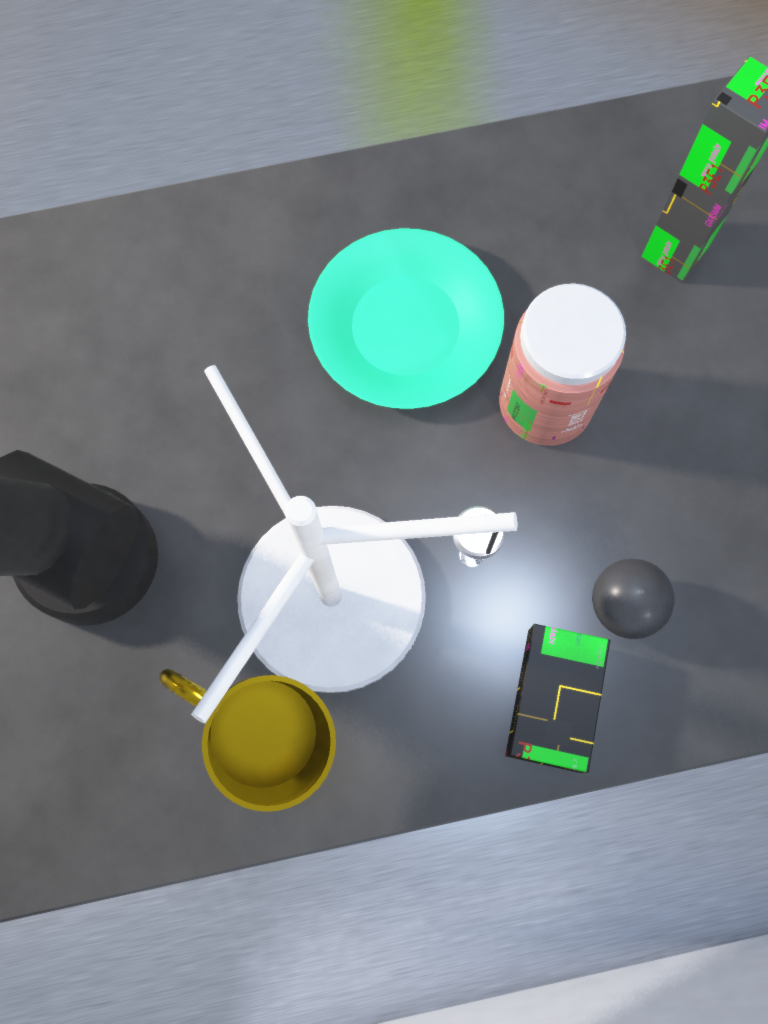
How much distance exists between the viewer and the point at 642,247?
0.830 m

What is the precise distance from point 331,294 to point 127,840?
1.415 ft

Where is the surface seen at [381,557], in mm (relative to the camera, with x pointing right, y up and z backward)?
(-2, -33, -754)

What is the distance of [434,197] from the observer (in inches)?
33.24

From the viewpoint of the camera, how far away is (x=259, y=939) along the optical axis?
1386 mm

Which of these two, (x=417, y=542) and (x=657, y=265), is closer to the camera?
(x=417, y=542)

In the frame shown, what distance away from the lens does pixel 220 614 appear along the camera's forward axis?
75.9 centimetres

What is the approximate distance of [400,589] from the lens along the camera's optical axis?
748 mm

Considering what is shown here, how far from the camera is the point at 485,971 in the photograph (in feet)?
4.501

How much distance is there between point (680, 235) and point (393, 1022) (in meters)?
1.064

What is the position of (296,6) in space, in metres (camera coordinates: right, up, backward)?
(-0.149, 0.862, -1.761)

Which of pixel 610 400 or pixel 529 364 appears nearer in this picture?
pixel 529 364

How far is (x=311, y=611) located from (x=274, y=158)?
115.2cm

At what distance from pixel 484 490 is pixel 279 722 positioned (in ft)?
0.787

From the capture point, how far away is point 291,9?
1.760 metres

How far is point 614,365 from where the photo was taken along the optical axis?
679mm

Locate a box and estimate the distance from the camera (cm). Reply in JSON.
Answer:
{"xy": [558, 698], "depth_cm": 70.6}

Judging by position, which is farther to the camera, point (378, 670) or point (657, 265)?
point (657, 265)
